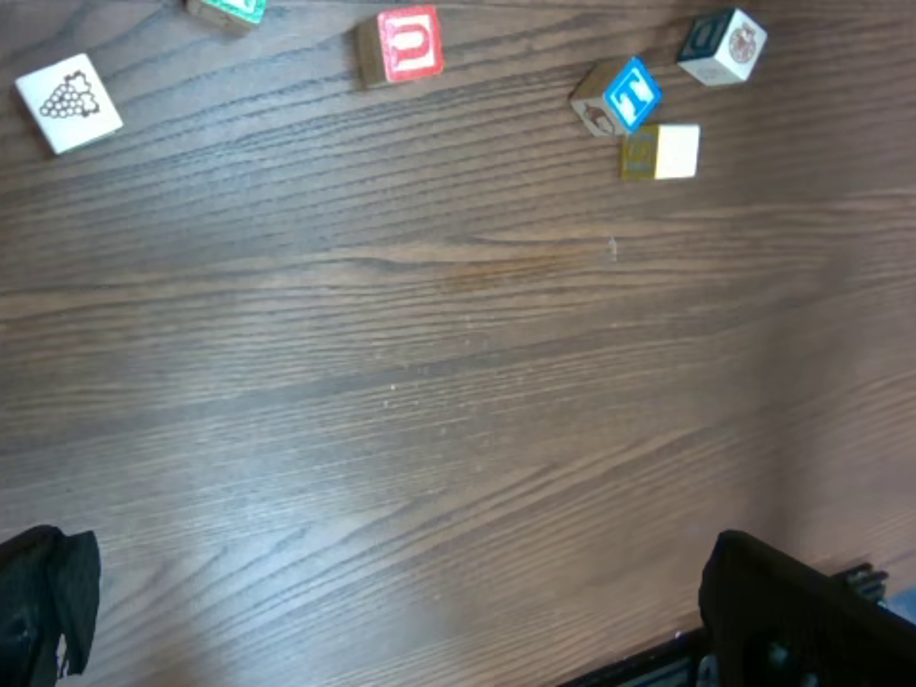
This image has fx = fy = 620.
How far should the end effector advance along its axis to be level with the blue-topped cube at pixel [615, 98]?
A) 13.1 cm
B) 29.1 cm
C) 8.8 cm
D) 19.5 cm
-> B)
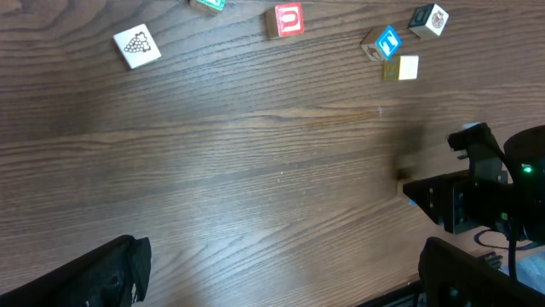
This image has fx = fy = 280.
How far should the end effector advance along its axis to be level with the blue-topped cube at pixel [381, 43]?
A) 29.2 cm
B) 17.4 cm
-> A)
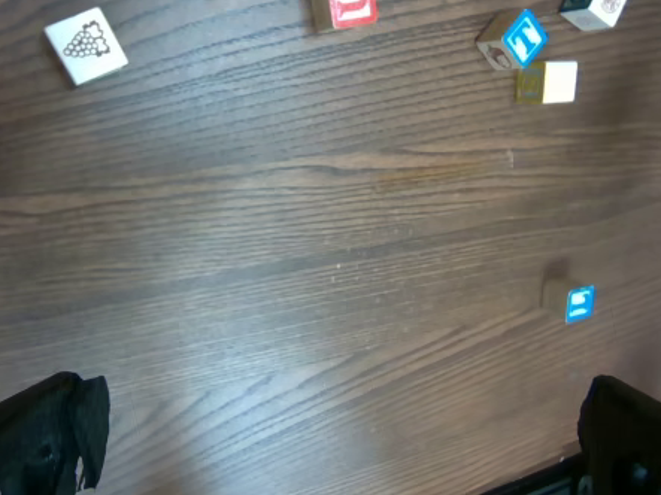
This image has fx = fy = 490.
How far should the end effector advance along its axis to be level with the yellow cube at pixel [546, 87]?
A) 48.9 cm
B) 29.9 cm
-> B)
